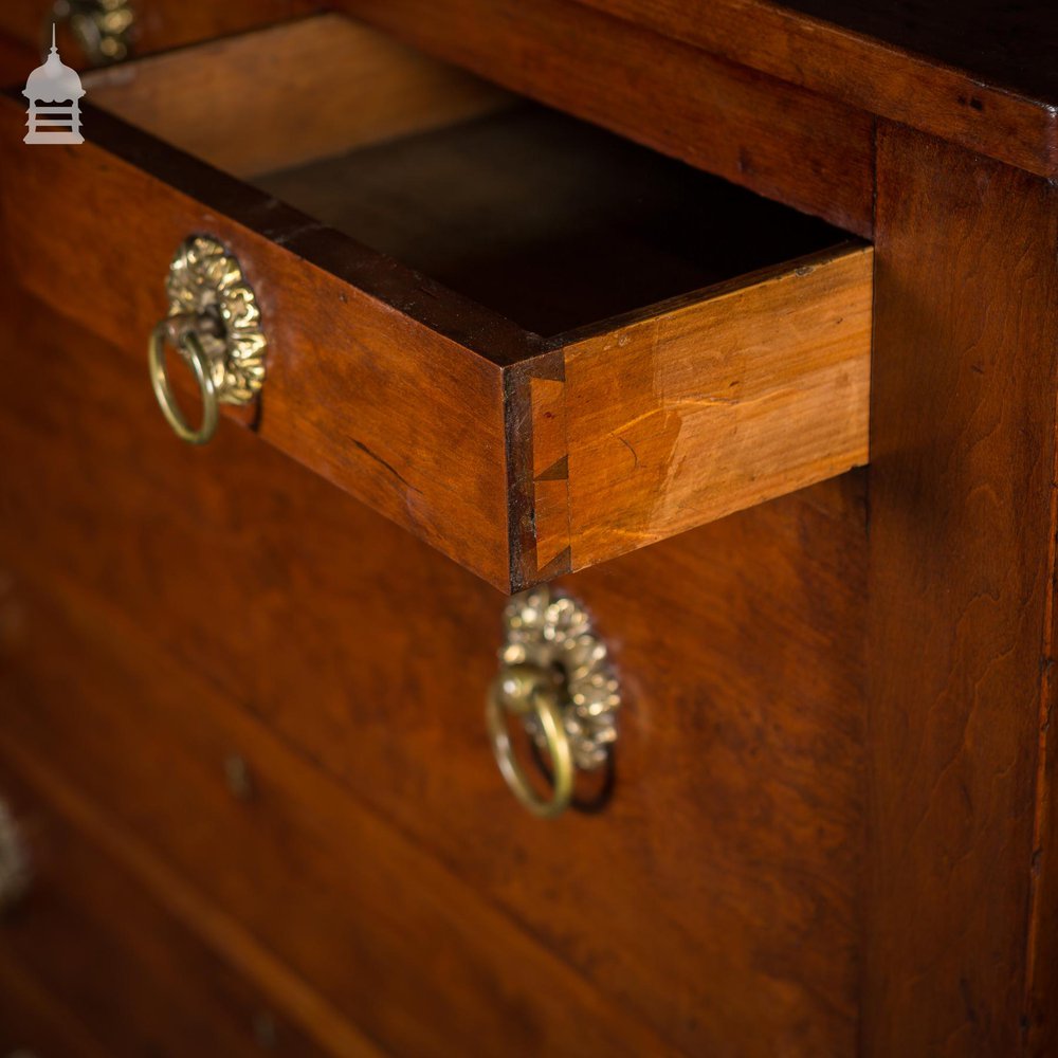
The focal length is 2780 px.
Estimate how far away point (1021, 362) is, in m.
0.79
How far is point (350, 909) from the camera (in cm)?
126.6
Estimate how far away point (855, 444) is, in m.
0.84
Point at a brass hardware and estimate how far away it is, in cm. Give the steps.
Position in the image: (551, 696)
Edges: (545, 586), (555, 815)
Span in the image = sqrt((555 - 545)**2 + (815 - 586)**2) = 229 px
Physical span ~ 8.2 cm
Distance = focal length * physical span / span in the image = 2780 * 8.2 / 229 = 99.5 cm
